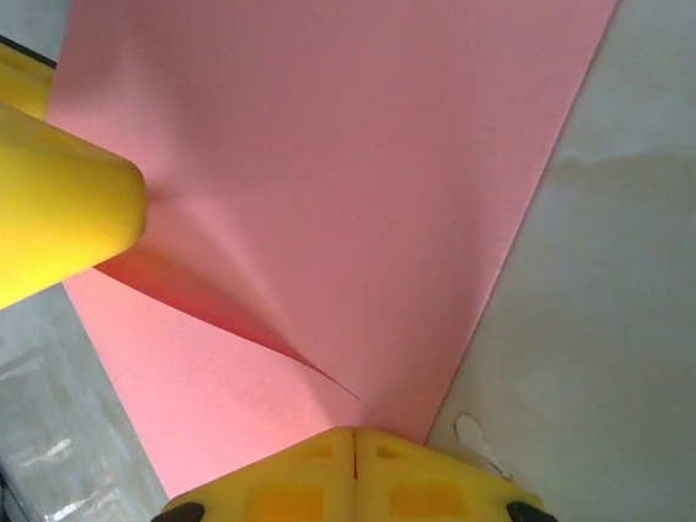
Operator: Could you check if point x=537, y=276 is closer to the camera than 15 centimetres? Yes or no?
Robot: Yes
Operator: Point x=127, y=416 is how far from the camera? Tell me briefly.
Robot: Close to 16.2 centimetres.
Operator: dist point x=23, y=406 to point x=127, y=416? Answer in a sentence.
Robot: That's roughly 12.1 centimetres.
